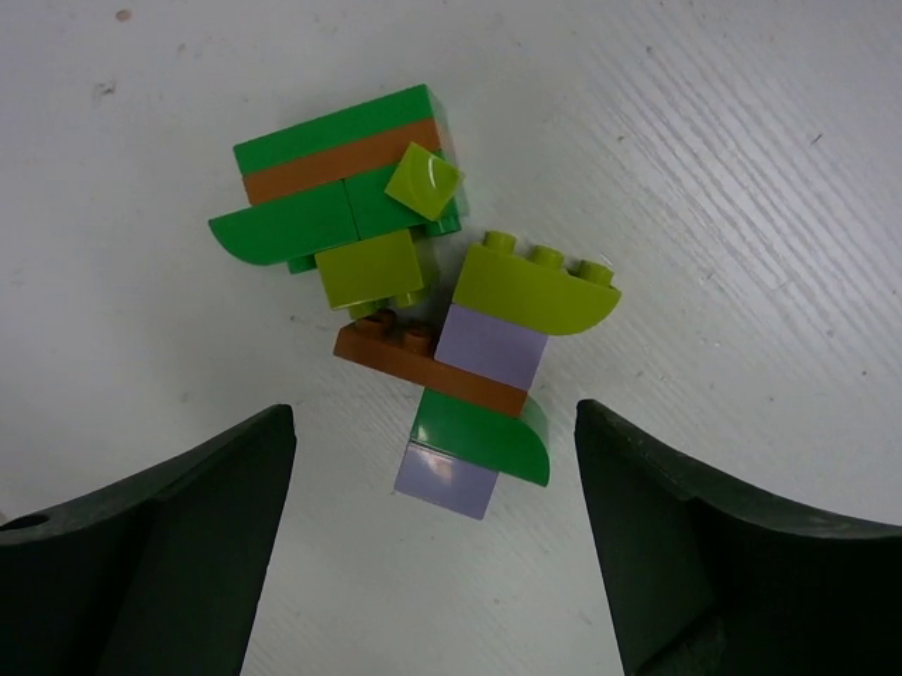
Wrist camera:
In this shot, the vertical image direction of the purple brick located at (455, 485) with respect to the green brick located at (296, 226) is down.
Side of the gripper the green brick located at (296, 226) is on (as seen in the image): left
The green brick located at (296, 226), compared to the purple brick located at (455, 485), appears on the left side in the image.
